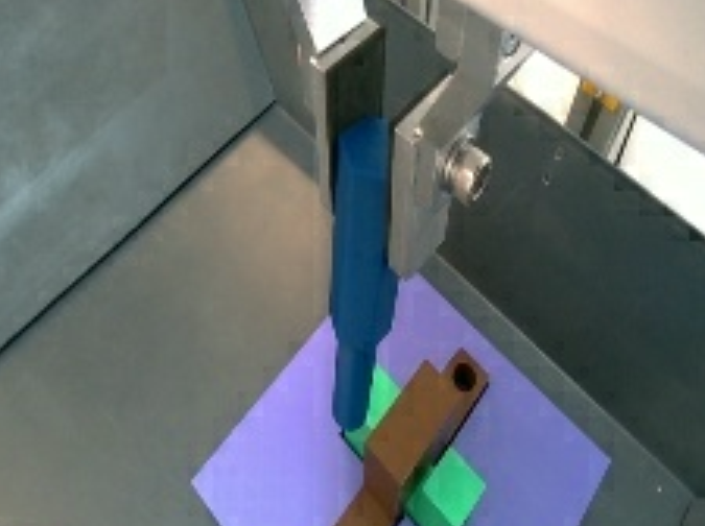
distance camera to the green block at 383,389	13.4 inches
